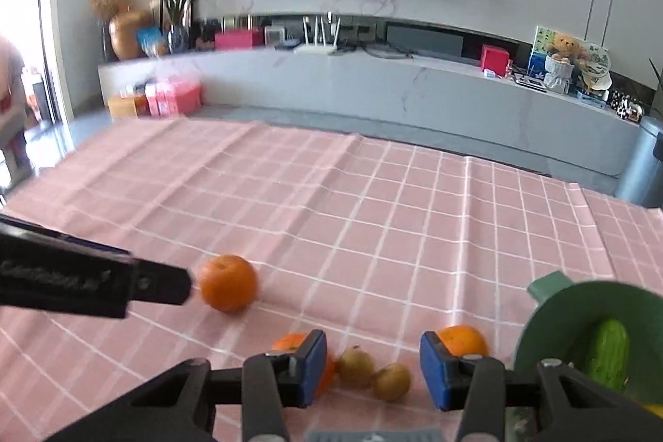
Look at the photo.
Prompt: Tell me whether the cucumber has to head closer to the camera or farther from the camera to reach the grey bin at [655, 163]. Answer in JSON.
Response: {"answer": "farther"}

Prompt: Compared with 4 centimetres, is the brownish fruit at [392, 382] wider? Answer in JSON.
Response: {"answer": false}

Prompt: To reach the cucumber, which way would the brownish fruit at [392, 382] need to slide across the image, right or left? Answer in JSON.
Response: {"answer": "right"}

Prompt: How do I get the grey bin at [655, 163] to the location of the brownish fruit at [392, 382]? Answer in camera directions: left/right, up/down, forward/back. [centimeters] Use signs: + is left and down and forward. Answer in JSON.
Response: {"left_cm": 109.4, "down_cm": 43.5, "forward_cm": -86.8}

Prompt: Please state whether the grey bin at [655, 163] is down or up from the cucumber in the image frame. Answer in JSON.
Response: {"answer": "up"}

